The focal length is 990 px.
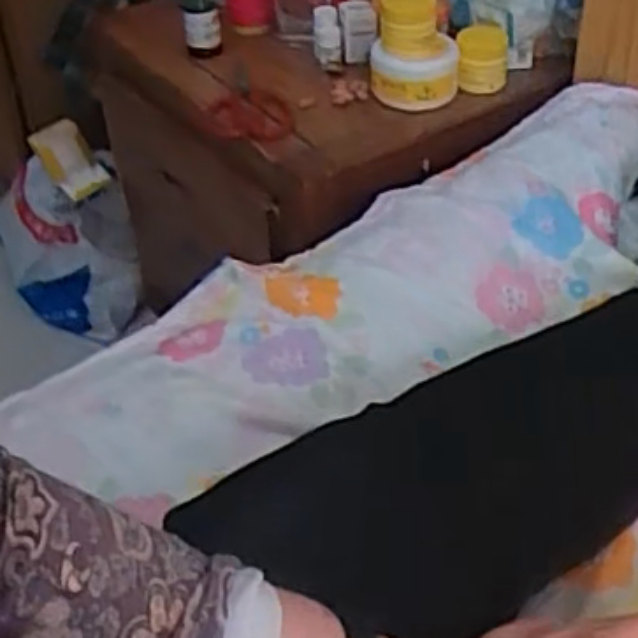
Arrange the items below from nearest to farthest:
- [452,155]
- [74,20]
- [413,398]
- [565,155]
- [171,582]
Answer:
[171,582] → [413,398] → [565,155] → [452,155] → [74,20]

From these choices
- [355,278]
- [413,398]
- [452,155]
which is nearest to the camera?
[413,398]

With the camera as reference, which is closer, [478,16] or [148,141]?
[478,16]

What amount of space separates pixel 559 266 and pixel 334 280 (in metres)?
0.20

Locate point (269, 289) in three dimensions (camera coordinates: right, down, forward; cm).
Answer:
(-4.1, -2.6, 84.5)

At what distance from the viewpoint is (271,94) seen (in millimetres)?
1123

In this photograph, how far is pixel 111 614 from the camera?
40.5 centimetres

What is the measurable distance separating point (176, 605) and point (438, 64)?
77.1 cm

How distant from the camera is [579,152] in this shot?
0.94 m

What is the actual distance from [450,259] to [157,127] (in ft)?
1.67

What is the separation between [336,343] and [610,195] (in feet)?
1.00

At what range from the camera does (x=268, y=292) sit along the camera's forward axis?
0.84 m

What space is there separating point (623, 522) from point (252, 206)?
22.43 inches

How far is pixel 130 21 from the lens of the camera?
1.28 metres

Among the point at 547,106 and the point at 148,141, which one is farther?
the point at 148,141

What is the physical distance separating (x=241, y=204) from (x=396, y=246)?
28.1 centimetres

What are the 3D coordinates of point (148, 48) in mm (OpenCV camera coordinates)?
(-214, -340, 1246)

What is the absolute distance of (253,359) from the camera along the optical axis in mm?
796

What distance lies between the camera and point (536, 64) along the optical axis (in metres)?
1.16

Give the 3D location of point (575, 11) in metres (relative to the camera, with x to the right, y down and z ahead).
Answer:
(0.288, -0.346, 1.092)

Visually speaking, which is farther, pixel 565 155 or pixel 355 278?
pixel 565 155

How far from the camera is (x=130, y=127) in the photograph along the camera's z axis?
131.7 cm

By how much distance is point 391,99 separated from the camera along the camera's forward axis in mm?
1084
